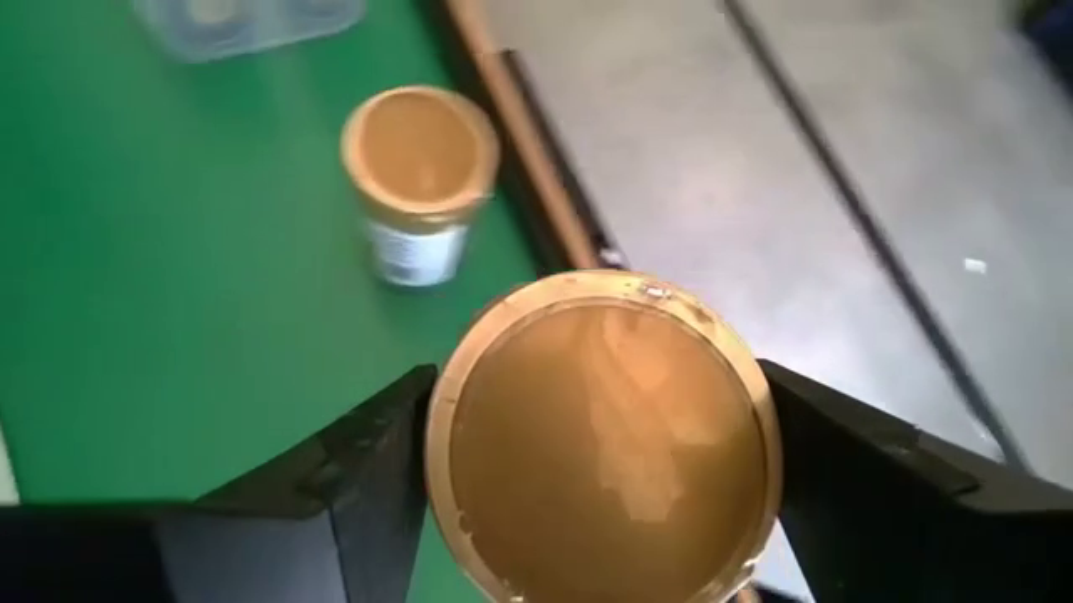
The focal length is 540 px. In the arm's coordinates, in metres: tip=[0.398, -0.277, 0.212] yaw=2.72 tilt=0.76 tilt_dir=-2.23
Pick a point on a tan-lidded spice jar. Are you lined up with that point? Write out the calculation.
Tan-lidded spice jar: pixel (602, 443)
Spot straight below the gripper: (587, 389)
Offset right in the image ≈ -0.003 m
Offset up in the image ≈ -0.012 m
Image right, in the arm's axes = (cos(yaw), sin(yaw)) = (cos(2.72), sin(2.72)) = (-0.912, 0.409)
Image up, in the arm's axes = (-sin(yaw), cos(yaw)) = (-0.409, -0.912)
Move = offset right · image right + offset up · image up = -0.003 · (-0.912, 0.409) + (-0.012) · (-0.409, -0.912) = (0.008, 0.010) m
Goal = tip + move = (0.398, -0.277) + (0.008, 0.010) = (0.406, -0.267) m
Distance to move = √(0.008² + 0.010²) = 0.013 m
Lined up (within 0.02 m)? 0.013 < 0.02, so yes
